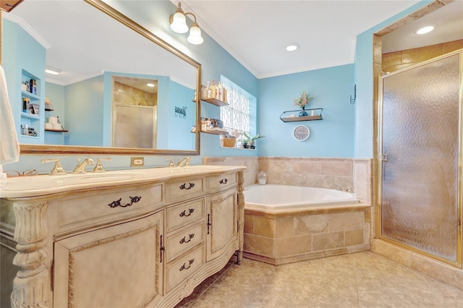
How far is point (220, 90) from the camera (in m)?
2.40
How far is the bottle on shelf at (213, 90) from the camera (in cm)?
232.2
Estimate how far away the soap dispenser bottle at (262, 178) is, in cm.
350.0
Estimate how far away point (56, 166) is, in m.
1.15
